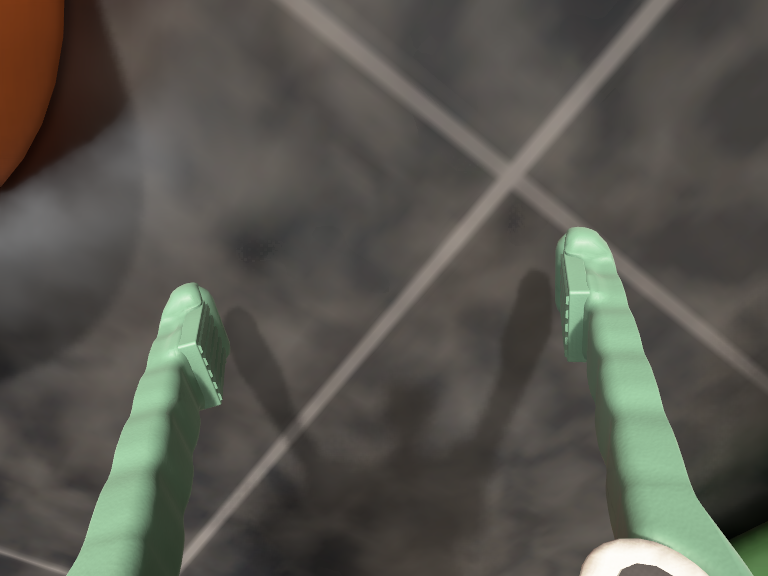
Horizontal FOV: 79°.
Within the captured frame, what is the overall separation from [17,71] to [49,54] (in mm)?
16

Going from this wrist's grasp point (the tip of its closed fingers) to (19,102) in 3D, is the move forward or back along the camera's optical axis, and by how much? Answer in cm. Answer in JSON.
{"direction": "back", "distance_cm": 1.9}

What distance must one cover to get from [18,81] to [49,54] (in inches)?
0.66

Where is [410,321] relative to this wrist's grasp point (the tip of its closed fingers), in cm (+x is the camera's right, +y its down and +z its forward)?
(1.3, 1.4, 4.7)

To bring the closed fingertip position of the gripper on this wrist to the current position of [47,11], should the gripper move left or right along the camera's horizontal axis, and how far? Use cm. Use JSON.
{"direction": "left", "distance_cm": 11.0}

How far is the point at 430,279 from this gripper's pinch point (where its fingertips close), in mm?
43

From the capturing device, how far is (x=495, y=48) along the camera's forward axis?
171 mm

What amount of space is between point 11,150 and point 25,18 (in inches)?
1.95

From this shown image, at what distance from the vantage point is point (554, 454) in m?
0.268

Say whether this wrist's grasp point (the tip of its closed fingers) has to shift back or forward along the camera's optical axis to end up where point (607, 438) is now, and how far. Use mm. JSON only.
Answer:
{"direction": "back", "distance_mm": 76}

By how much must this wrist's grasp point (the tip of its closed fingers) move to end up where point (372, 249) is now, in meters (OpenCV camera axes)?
(-0.005, -0.019, 0.029)

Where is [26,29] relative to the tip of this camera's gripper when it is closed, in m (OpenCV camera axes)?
(-0.112, -0.083, -0.031)

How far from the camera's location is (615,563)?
6.5 centimetres

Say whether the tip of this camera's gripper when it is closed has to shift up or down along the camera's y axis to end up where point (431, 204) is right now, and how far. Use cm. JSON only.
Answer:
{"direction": "up", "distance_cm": 3.7}

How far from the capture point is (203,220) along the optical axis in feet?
0.646

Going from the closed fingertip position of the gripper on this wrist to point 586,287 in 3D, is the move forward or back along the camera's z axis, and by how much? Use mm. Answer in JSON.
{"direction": "back", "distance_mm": 44}

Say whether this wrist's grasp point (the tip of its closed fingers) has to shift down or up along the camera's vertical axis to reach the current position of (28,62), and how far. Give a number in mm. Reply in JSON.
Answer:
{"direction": "up", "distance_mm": 76}

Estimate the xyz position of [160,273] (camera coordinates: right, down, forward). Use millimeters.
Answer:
(-99, -6, 207)

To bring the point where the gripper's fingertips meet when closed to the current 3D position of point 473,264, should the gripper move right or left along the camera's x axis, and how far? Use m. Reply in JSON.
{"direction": "right", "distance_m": 0.040}

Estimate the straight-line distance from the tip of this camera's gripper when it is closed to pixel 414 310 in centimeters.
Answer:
4.7
